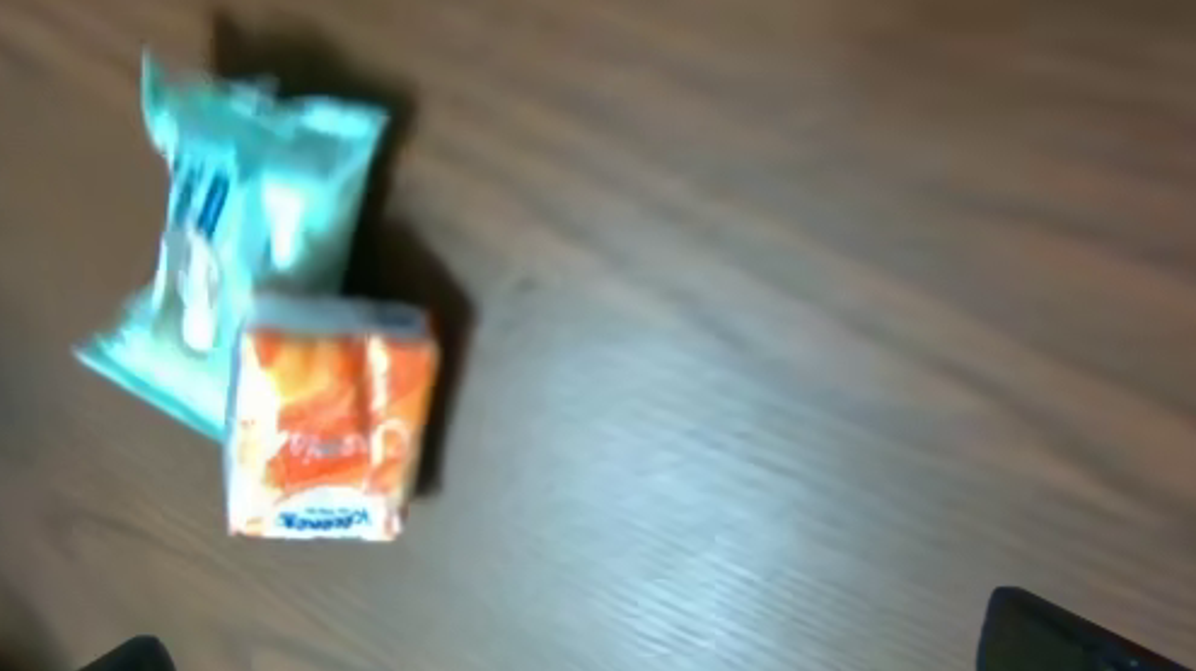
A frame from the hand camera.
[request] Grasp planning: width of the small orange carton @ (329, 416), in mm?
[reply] 53 millimeters.
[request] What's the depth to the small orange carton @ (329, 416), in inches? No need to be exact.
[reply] 8 inches.
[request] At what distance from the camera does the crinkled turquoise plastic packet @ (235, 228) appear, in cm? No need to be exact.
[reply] 21 centimeters.
